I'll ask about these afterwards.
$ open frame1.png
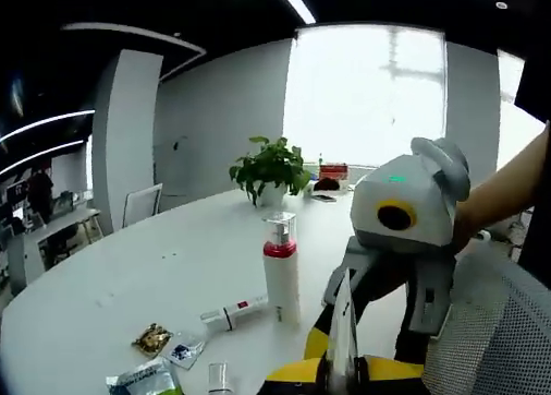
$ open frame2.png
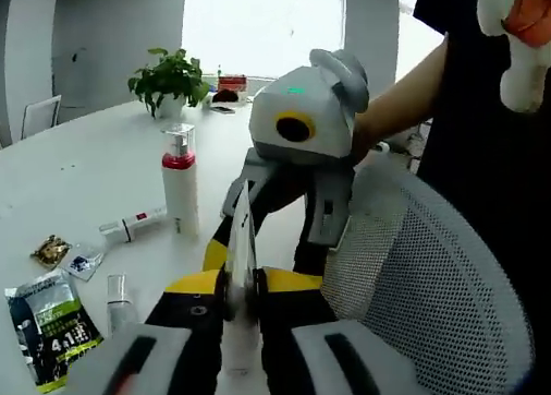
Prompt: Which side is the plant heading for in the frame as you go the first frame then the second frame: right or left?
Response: Left

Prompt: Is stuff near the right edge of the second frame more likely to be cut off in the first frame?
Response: Yes

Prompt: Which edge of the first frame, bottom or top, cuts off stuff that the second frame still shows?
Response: Bottom

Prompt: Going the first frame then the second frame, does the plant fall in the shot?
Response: No

